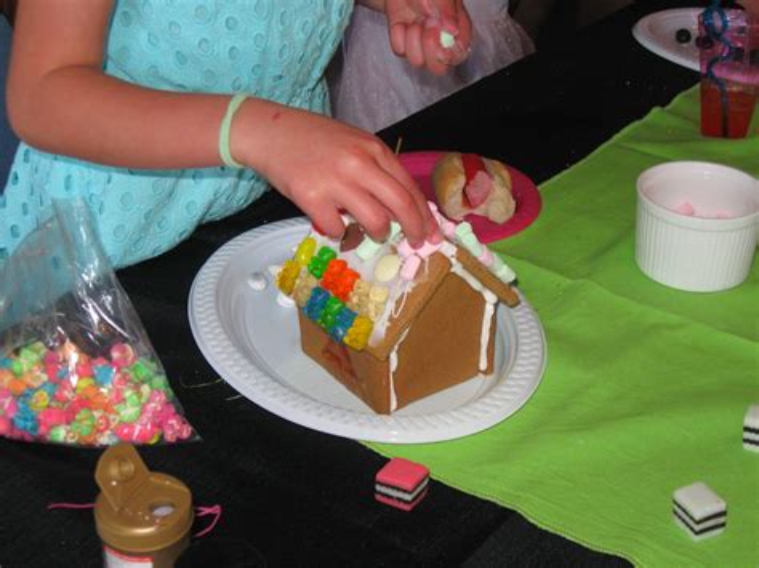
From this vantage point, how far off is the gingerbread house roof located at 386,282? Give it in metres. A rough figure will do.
1.09
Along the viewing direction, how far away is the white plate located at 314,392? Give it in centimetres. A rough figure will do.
113
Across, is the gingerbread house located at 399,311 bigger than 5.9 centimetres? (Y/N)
Y
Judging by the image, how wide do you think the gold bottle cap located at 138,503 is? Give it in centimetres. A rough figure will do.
5
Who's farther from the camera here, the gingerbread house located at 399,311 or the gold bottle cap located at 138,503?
gingerbread house
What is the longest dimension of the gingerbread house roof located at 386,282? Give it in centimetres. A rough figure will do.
14
